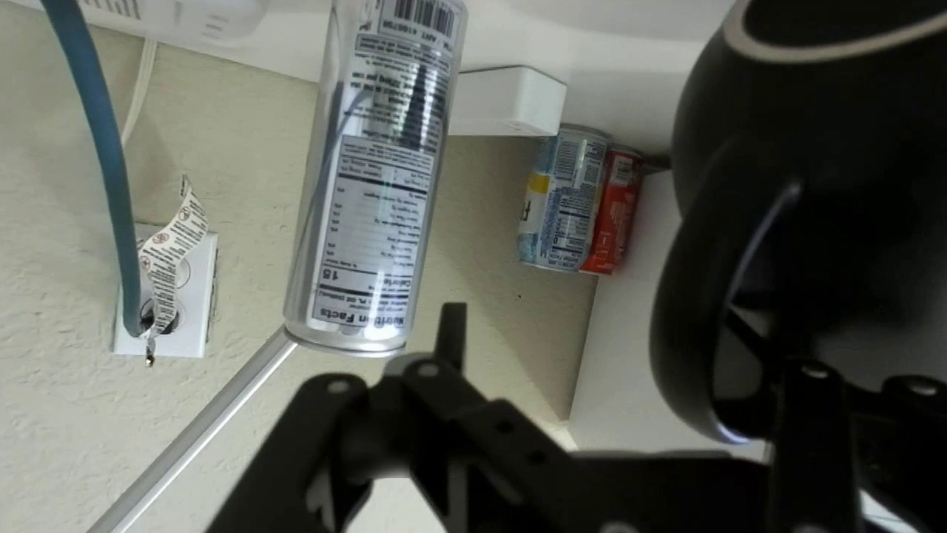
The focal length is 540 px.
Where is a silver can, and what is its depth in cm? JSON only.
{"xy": [396, 38], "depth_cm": 20.6}
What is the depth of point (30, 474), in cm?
45.2
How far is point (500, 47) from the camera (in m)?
0.285
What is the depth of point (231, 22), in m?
0.278
